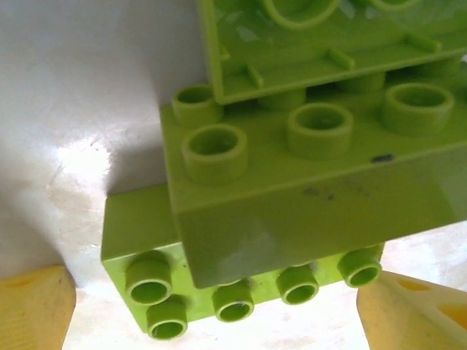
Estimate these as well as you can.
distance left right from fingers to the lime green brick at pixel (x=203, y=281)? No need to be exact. 2 mm to the left
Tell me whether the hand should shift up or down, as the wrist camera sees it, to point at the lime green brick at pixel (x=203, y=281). up
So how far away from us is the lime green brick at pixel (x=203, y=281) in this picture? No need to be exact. 52 mm
